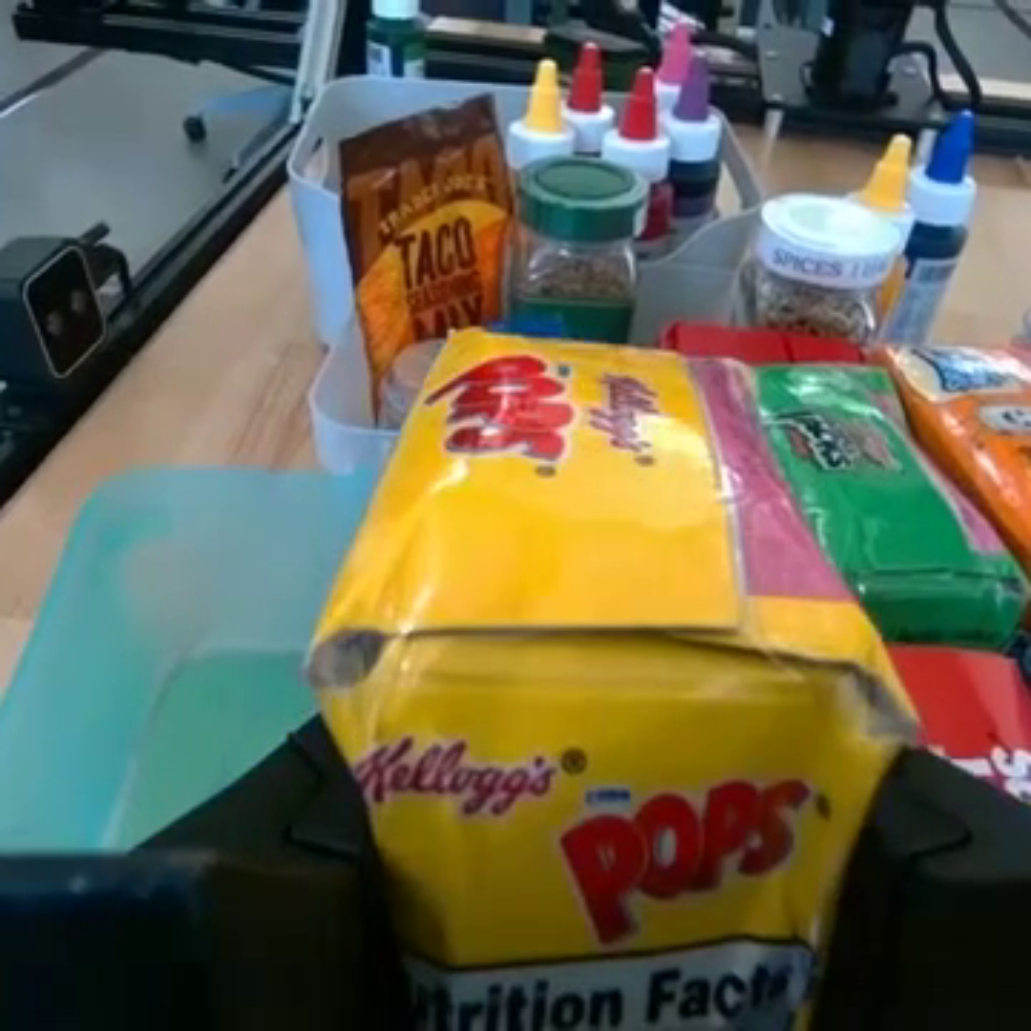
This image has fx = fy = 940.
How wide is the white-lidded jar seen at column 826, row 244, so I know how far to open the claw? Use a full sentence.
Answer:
For the white-lidded jar seen at column 826, row 244, the width is 0.040 m.
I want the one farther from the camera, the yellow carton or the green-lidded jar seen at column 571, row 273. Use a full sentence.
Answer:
Of the yellow carton and the green-lidded jar seen at column 571, row 273, the more remote from the camera is the green-lidded jar.
